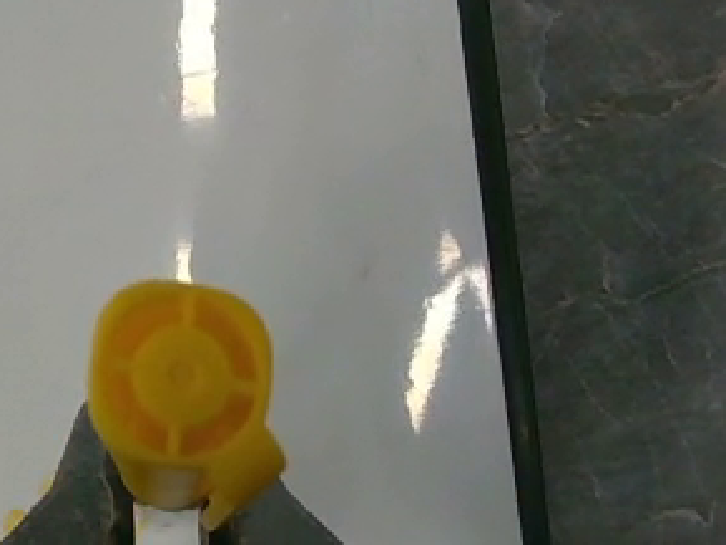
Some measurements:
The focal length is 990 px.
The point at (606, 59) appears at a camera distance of 0.337 m.
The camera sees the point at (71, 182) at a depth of 0.196 m.
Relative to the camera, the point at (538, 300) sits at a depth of 0.312 m.
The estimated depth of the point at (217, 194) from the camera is 0.197 m.
